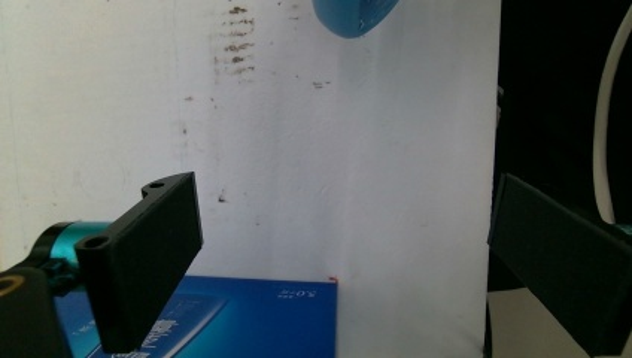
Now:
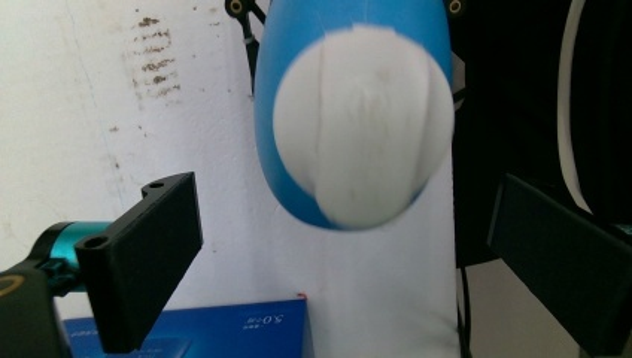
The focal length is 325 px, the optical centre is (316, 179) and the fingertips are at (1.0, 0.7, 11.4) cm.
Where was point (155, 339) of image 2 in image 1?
[193, 294]
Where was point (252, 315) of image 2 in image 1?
[286, 288]
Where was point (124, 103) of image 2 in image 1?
[203, 77]
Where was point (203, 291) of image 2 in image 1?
[240, 262]
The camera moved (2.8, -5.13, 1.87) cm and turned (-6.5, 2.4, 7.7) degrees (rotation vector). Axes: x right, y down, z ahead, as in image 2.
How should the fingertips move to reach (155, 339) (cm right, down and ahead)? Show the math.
Match in image 1: (193, 294)
Lens distortion: small
With the camera's turn undone = (193, 294) rotated by (6.5, -2.4, -7.7) degrees = (196, 271)
Disparity in y = 271 - 339 = -68 px
Pixels from centre = 271 - 179 = 92 px
Depth = (focal length · move down - pixels from centre · move ahead) / disparity = (325 · (-5.13) - 92 · 1.87) / (-68) = (-1667.25 - 172.04) / (-68) = -1839.29 / (-68) = 27.0 cm
Right of the camera ≈ -13.5 cm
Down from the camera ≈ 13.5 cm
Offset = (right, down, depth) - fingertips = (-13.5, 13.5, 27.0) - (1.0, 0.7, 11.4) = (-14.5, 12.8, 15.6) cm
Is that point where the fingertips would close? no
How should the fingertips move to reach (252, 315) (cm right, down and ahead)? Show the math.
Match in image 1: (286, 288)
Lens distortion: small
With the camera's turn undone = (286, 288) rotated by (6.5, -2.4, -7.7) degrees = (285, 253)
Disparity in y = 253 - 315 = -62 px
Pixels from centre = 253 - 179 = 74 px
Depth = (focal length · move down - pixels from centre · move ahead) / disparity = (325 · (-5.13) - 74 · 1.87) / (-62) = (-1667.25 - 138.38) / (-62) = -1805.63 / (-62) = 29.1 cm
Right of the camera = (x - centre x) · depth / focal length = (252 - 316) · 29.1 / 325 = -5.7 cm
Down from the camera = (y - centre y) · depth / focal length = (315 - 179) · 29.1 / 325 = 12.2 cm
Offset = (right, down, depth) - fingertips = (-5.7, 12.2, 29.1) - (1.0, 0.7, 11.4) = (-6.7, 11.5, 17.7) cm
Is that point where the fingertips would close? no
